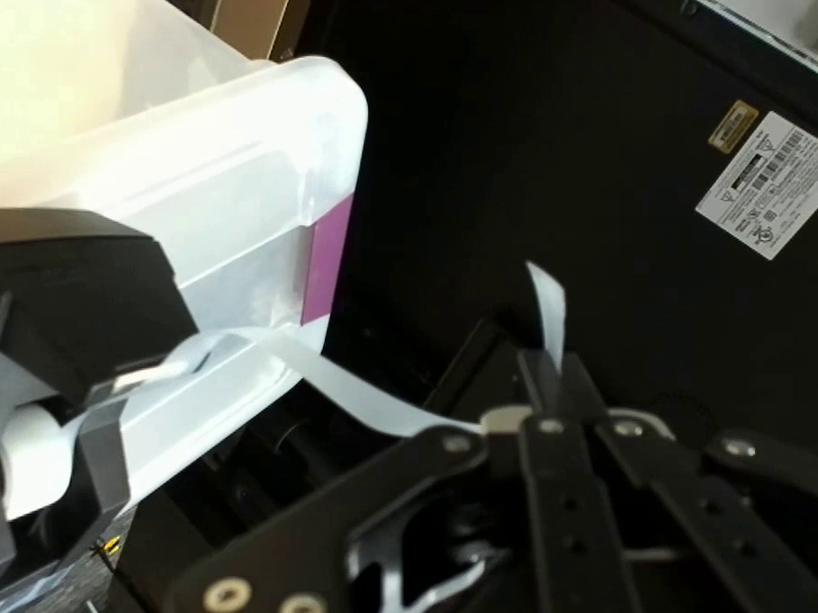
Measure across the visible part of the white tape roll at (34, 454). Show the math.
True size ≈ 2.2 cm
Opposite edges: (0, 459), (71, 468)
Size in pixels = √((71 − 0)² + (468 − 459)²) = 72 px
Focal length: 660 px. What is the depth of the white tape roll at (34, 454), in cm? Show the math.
Distance = focal length × true size / size in pixels = 660 × 2.2 / 72 = 20.2 cm
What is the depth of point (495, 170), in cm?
63.6
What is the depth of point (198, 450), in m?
0.447
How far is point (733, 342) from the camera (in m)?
0.563
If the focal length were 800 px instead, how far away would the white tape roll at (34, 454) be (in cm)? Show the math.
Distance = focal length × true size / size in pixels = 800 × 2.2 / 72 = 24.4 cm
